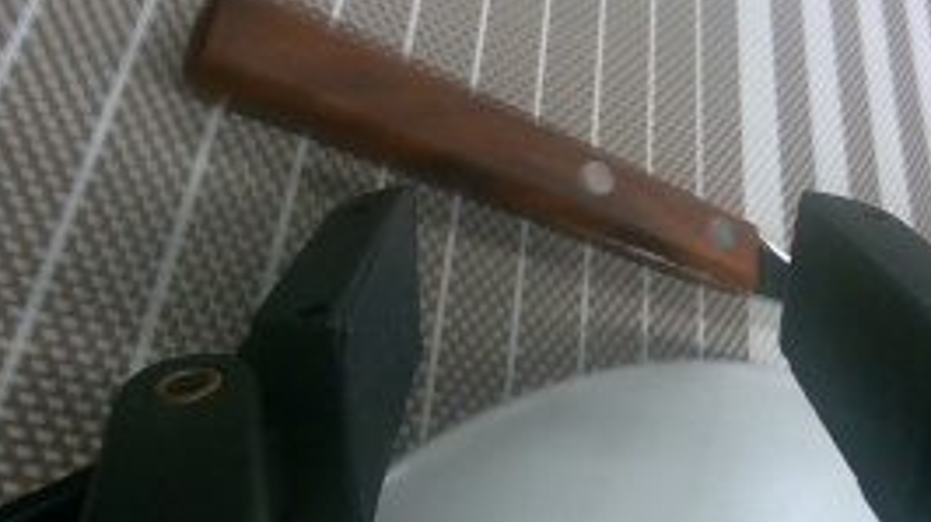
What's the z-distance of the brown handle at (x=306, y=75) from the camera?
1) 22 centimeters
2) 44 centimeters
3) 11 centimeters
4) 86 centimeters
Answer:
3) 11 centimeters
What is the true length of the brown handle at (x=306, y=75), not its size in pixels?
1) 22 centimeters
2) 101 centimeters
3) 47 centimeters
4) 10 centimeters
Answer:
4) 10 centimeters
